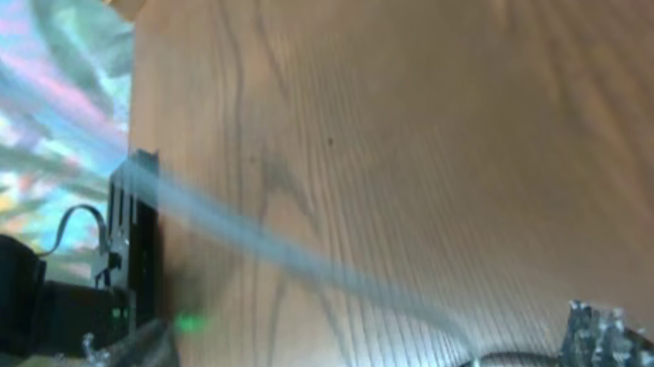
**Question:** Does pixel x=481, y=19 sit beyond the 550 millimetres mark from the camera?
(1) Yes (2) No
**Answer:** (2)

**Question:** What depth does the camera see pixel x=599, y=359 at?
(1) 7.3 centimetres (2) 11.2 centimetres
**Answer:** (1)

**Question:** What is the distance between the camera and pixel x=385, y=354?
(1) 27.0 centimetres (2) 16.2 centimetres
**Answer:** (1)

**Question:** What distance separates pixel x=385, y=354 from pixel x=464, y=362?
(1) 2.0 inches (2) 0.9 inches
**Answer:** (1)

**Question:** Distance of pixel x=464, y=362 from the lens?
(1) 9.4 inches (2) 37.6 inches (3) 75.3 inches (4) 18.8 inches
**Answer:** (1)

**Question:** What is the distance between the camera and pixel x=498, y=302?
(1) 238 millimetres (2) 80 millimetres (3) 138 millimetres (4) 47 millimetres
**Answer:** (1)

